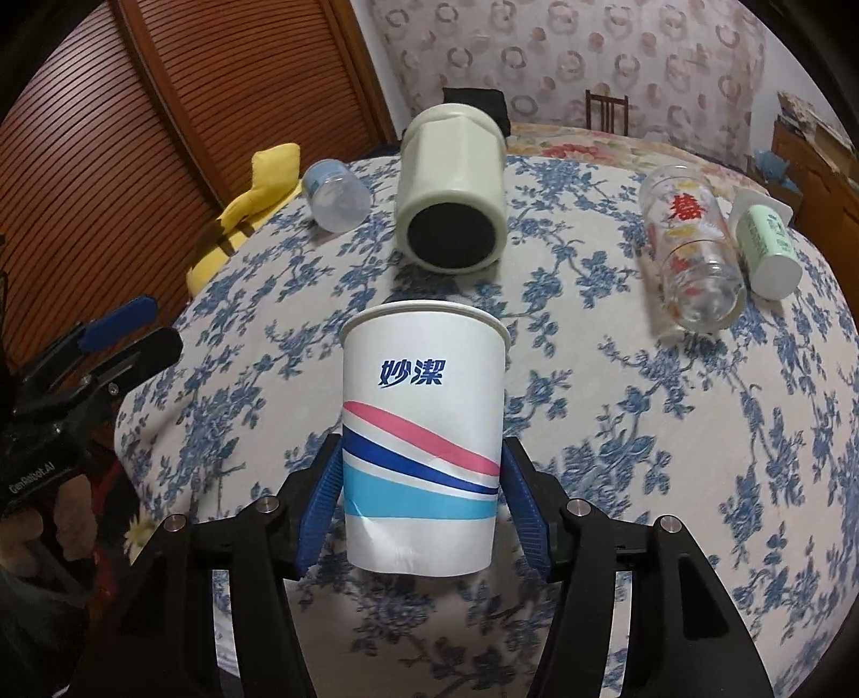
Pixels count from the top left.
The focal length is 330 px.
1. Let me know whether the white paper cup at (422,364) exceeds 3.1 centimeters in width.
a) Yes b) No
a) Yes
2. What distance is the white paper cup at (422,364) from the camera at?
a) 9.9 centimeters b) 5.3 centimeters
a) 9.9 centimeters
